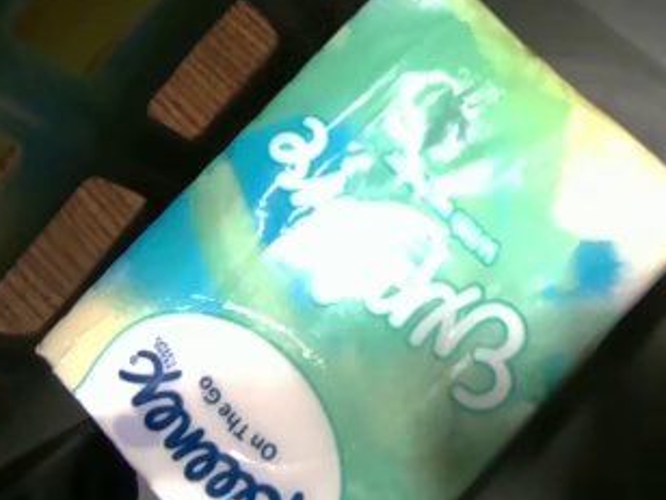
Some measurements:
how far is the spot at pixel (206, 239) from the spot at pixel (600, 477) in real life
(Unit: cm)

7 cm

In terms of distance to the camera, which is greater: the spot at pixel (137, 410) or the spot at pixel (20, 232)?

the spot at pixel (20, 232)

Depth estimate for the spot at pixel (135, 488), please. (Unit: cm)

11 cm

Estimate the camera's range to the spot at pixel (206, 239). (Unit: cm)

10 cm

